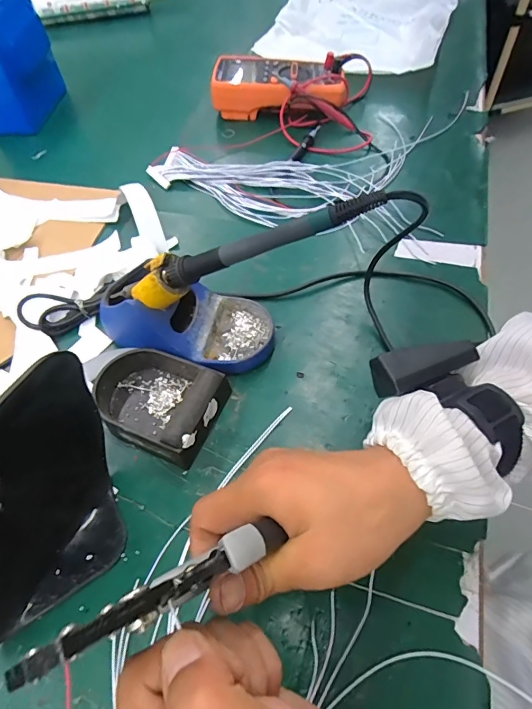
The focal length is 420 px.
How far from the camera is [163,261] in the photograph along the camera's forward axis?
0.336 meters

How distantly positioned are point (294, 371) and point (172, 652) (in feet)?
0.802

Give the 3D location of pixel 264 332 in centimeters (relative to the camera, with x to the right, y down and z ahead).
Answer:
(-0.2, -2.0, 38.5)

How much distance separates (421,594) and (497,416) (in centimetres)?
12.6

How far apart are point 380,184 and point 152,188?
0.278 meters

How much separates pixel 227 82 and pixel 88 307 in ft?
1.218

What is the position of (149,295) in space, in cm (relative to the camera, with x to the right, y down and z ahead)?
(-9.2, -4.7, 33.5)

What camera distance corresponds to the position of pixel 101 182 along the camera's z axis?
0.567 metres

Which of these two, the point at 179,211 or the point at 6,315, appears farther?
the point at 179,211

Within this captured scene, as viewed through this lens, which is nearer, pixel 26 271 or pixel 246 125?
pixel 26 271

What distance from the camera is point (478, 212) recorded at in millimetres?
468

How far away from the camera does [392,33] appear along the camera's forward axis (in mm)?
709

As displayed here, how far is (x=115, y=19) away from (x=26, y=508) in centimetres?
90.6

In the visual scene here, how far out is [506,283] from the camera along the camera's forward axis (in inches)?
76.05

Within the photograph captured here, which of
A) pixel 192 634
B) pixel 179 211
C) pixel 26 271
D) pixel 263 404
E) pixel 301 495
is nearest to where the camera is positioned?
pixel 192 634

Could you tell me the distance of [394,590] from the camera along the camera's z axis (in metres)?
0.281

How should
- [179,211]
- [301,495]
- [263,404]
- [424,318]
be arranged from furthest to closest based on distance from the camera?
1. [179,211]
2. [424,318]
3. [263,404]
4. [301,495]

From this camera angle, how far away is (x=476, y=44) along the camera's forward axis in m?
0.664

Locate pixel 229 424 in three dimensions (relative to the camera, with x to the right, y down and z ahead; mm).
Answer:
(-30, 59, 352)

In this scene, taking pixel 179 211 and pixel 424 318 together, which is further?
pixel 179 211

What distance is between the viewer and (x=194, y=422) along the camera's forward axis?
320mm

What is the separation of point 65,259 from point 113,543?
30.4 centimetres

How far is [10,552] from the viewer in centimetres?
27.6
